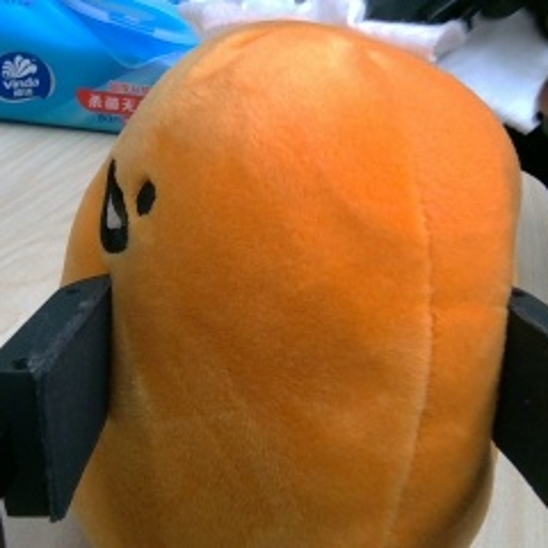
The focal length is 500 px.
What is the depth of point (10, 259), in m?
0.215
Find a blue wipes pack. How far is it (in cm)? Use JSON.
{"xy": [58, 62], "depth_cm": 27.8}
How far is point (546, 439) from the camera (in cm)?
6.6
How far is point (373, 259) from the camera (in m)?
0.064
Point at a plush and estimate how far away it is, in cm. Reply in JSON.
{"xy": [297, 213], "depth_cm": 6.5}
